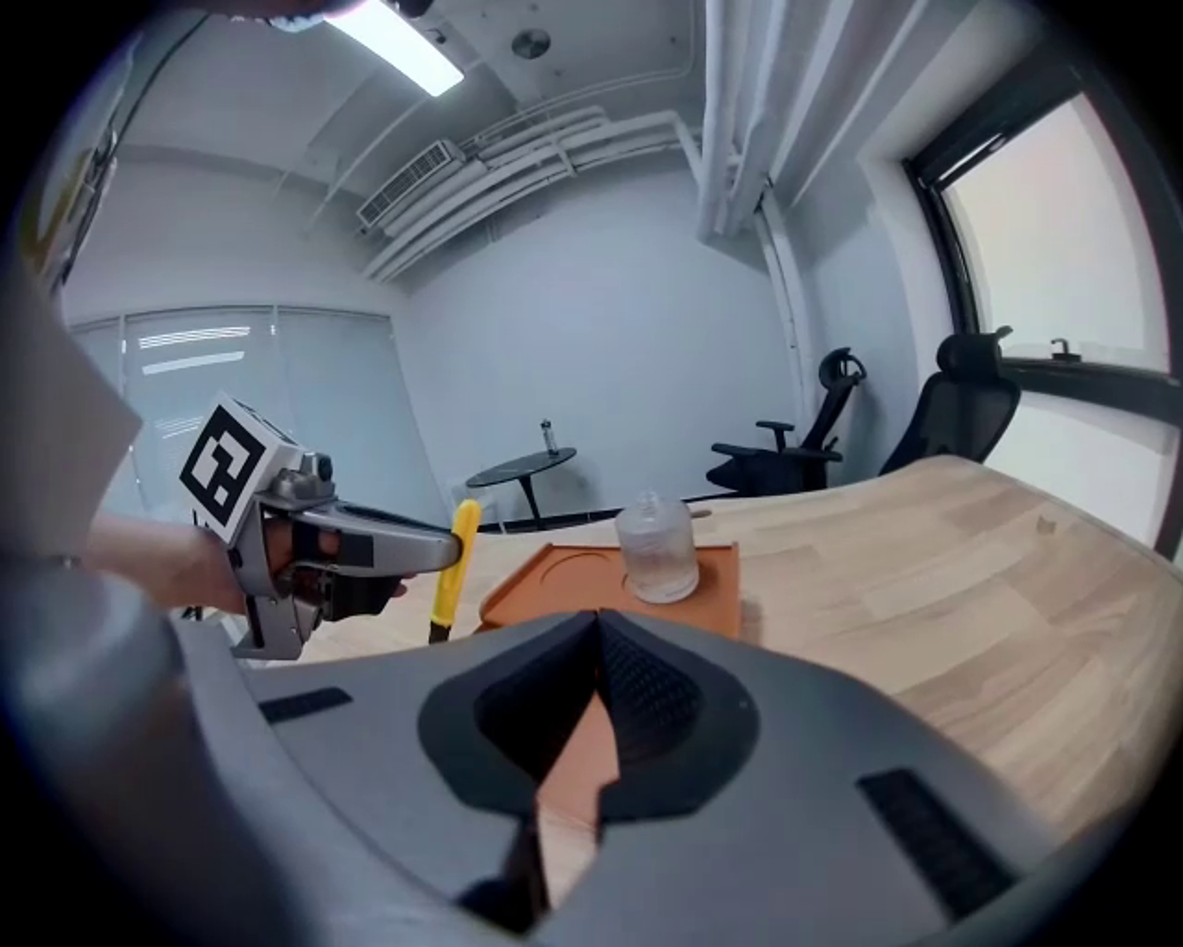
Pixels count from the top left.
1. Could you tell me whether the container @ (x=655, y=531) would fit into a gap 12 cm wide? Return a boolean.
true
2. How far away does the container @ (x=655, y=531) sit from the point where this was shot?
The camera sees the container @ (x=655, y=531) at a depth of 21.6 cm.
